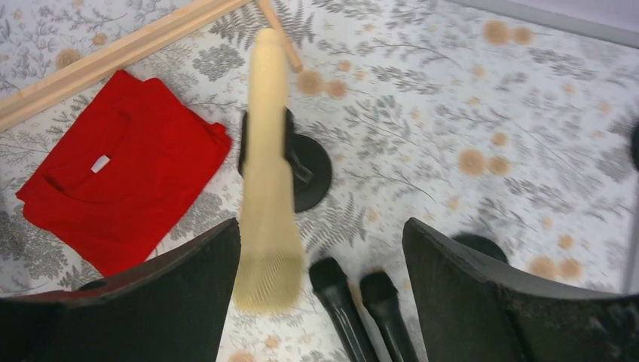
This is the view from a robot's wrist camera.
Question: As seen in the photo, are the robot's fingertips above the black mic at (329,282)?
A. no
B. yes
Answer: B. yes

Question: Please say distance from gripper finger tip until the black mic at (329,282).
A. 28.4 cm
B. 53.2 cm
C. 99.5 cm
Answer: A. 28.4 cm

